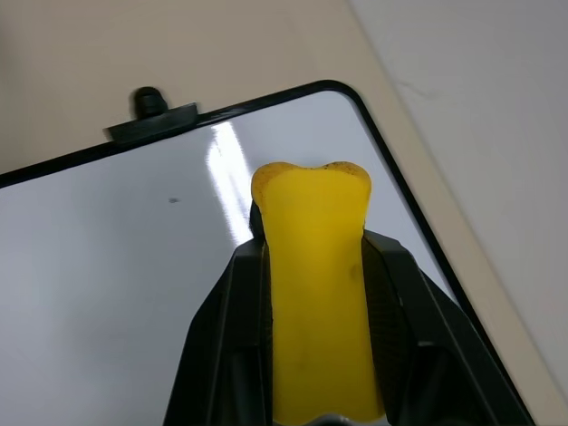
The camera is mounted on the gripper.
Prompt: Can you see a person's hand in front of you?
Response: No, I can't.

Prompt: Please compare point (331, 95) and the yellow eraser @ (312, 191) and say which is nearer to the camera.
Response: yellow eraser @ (312, 191)

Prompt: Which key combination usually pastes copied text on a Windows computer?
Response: Ctrl+V

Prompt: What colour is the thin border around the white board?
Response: The border around the board is black.

Prompt: Point (347, 234) — depth (inches)? Just the number.
Response: 4

Prompt: Tell me how far into the scene point (297, 96) sits, measured from the camera. Measure in inches. Just the number.
Response: 5

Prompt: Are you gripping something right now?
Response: Yes, I am.

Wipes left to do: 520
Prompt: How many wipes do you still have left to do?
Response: 520 wipes

